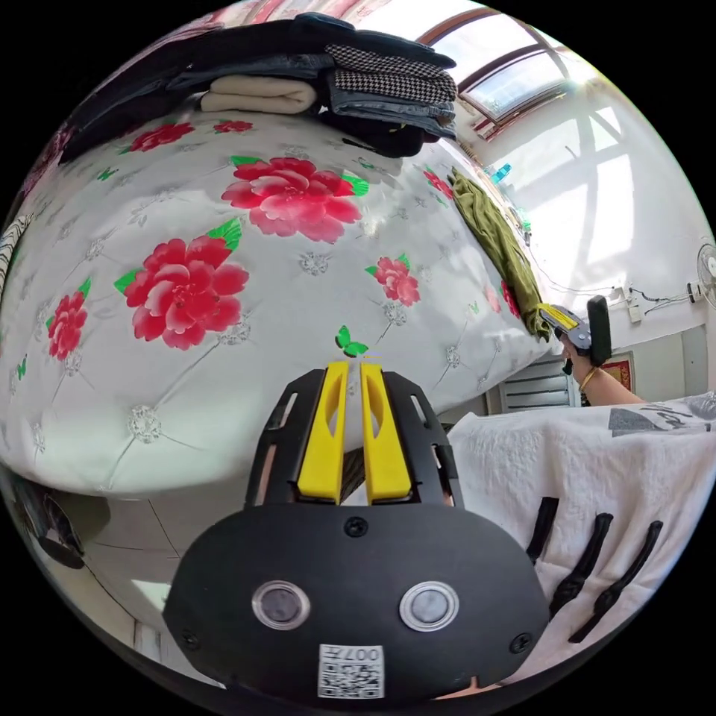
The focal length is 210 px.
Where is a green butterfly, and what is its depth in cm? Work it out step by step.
Position in the image: (351, 349)
Opposite edges: (338, 333), (360, 354)
Size in the image = sqrt((360 - 338)**2 + (354 - 333)**2) = 30 px
True size ~ 2.9 cm
Distance from the camera = focal length * true size / size in the image = 210 * 2.9 / 30 = 20.3 cm
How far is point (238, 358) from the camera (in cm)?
14.5
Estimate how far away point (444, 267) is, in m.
0.318
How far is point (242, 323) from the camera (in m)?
0.153
